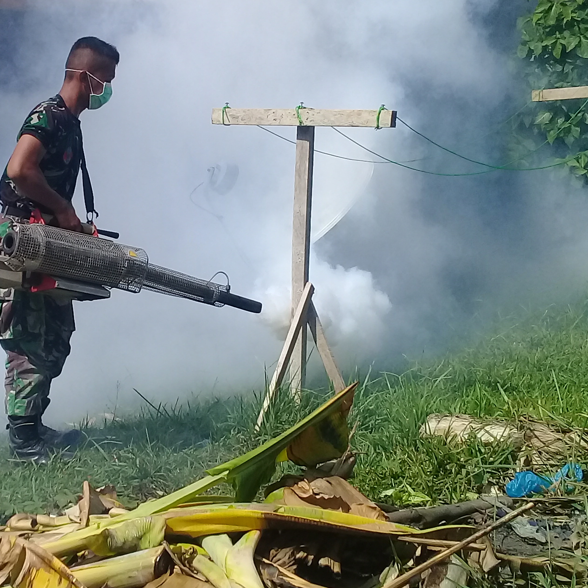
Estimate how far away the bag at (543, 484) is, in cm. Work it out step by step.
Opposite edges: (504, 487), (583, 474)
Real size ≈ 26.7 cm
Apparent size = √((583 - 504)² + (487 - 474)²) = 80 px
Focal length ≈ 1350 px
Distance from the camera = focal length × real size / apparent size = 1350 × 26.7 / 80 = 450.6 cm
